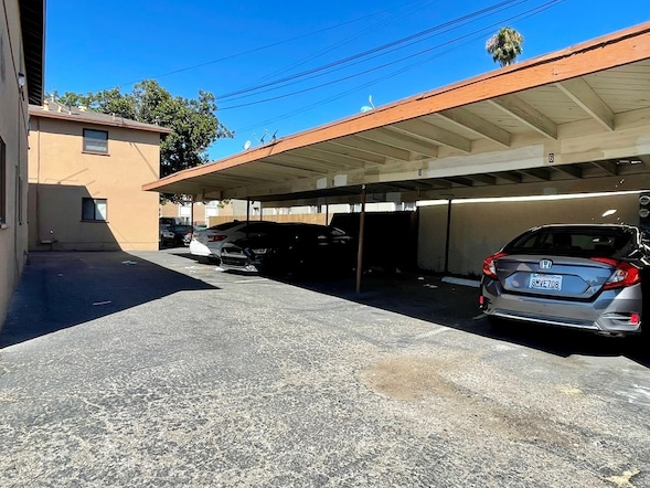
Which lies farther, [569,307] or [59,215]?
[59,215]

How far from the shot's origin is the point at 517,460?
8.46 feet

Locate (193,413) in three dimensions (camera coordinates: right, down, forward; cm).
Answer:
(-93, 120, 308)

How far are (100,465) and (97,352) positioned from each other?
2217 mm

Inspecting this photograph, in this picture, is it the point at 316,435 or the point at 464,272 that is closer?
the point at 316,435

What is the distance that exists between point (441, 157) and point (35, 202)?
15316mm

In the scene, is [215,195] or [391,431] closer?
[391,431]

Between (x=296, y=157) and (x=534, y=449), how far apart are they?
669 cm

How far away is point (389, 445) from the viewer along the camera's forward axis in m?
2.71

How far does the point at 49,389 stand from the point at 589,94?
18.6ft

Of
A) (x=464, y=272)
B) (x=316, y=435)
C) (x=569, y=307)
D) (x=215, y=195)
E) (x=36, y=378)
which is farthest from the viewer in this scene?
(x=215, y=195)

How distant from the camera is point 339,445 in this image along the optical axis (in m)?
2.69

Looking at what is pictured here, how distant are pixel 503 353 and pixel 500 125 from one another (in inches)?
123

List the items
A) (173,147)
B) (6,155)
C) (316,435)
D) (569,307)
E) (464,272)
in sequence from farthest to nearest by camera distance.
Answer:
(173,147) → (464,272) → (6,155) → (569,307) → (316,435)

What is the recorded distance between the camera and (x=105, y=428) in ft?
9.27

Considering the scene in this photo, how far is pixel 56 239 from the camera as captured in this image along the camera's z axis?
54.1ft

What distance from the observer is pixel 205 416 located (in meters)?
3.04

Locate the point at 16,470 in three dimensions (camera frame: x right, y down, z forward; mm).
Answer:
(-1660, 1220, 2353)

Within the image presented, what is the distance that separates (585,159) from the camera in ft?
18.1

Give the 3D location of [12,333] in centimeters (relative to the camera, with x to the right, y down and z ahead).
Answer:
(-352, 102, 495)

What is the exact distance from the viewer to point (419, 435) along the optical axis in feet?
9.37

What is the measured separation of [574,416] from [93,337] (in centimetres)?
481

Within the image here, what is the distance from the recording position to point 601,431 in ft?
9.82
